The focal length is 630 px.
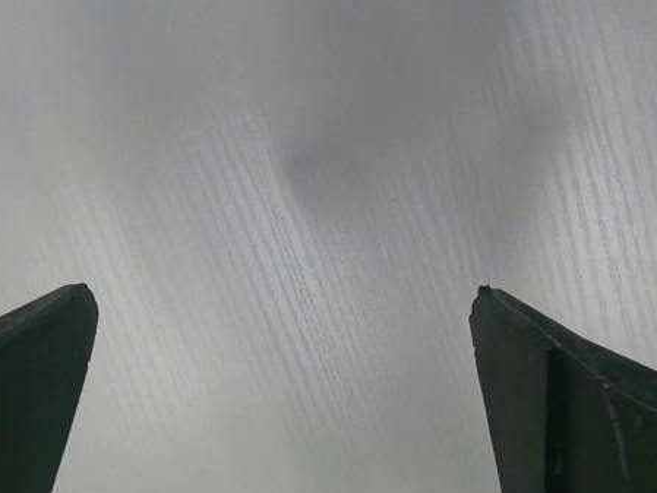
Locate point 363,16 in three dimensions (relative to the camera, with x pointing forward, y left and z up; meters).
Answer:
(0.192, -0.011, 0.071)

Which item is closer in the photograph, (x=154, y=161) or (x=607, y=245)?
(x=607, y=245)

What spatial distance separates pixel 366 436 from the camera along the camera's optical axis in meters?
0.238

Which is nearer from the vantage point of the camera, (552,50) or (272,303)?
(552,50)

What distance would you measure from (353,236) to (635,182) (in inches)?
3.48

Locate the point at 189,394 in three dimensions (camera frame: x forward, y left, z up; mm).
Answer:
(248, 55, -58)

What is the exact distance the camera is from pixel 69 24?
0.693ft

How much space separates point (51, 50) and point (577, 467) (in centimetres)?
20.8

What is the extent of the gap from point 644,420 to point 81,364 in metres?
0.117

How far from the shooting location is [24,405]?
113 millimetres

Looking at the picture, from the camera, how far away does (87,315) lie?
14.6 centimetres

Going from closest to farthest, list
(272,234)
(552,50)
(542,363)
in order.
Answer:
(542,363) → (552,50) → (272,234)

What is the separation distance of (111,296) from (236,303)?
2.03 inches

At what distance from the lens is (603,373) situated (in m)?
0.092

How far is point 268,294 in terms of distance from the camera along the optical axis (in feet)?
0.746

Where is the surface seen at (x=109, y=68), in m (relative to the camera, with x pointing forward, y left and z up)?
(0.213, 0.077, 0.062)

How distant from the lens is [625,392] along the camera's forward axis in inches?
3.34

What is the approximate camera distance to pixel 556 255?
7.98 inches

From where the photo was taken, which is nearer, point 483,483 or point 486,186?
point 486,186

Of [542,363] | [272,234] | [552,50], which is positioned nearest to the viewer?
[542,363]

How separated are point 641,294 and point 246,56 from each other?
0.482 feet

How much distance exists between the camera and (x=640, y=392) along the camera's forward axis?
0.085 metres

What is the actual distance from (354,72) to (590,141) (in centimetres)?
7.4
